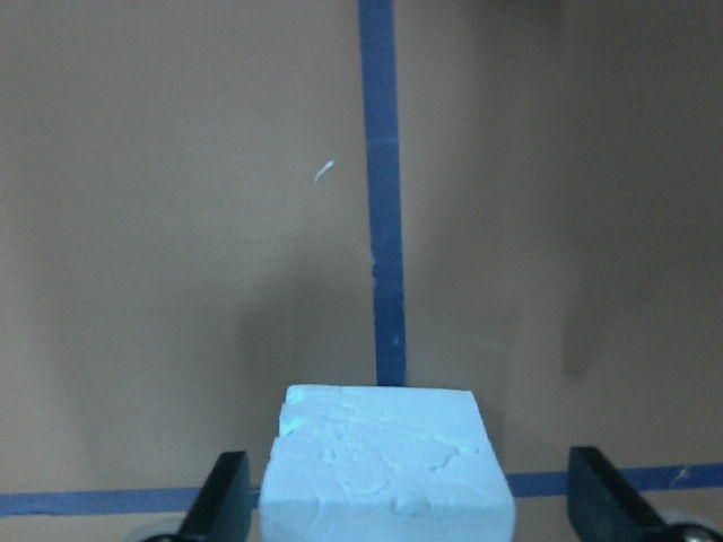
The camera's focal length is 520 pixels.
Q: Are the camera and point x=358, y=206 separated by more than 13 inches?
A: no
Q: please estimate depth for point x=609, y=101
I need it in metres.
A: That's 0.152 metres.
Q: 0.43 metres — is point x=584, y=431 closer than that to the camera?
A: yes
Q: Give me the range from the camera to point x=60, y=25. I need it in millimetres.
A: It's about 147 millimetres away.
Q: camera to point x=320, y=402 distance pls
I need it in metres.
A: It's about 0.163 metres away.
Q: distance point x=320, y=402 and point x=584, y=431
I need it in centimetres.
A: Approximately 9.2 centimetres.
